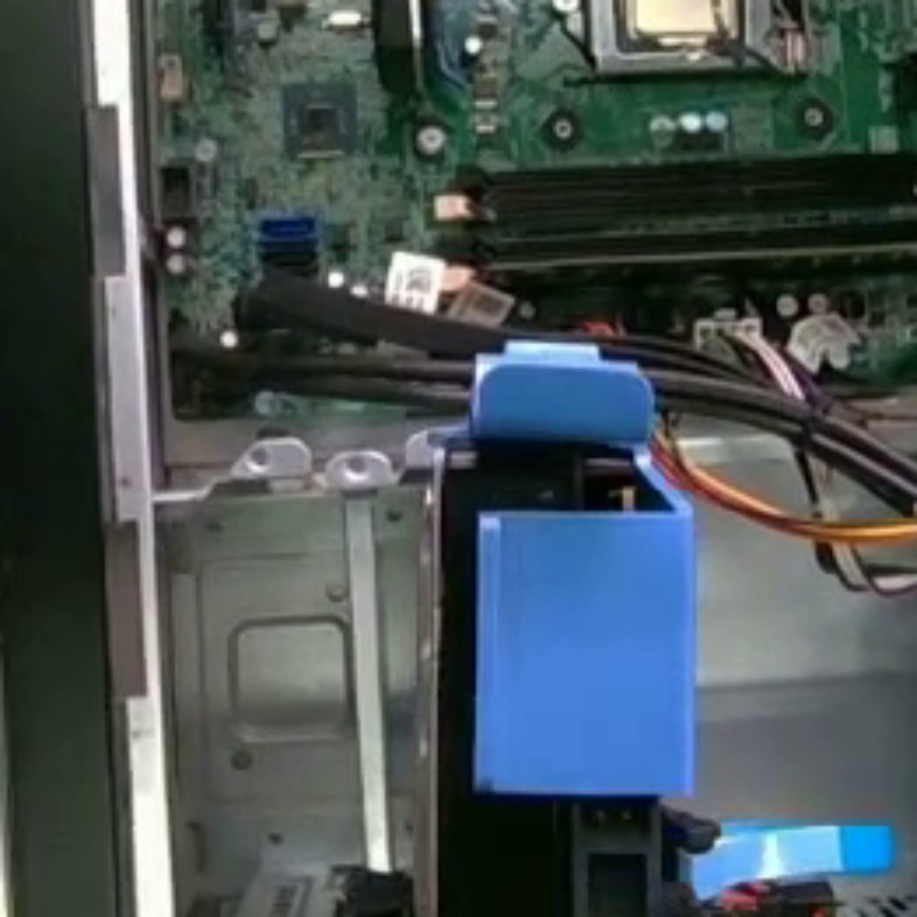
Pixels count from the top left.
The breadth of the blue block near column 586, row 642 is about 18 millimetres.
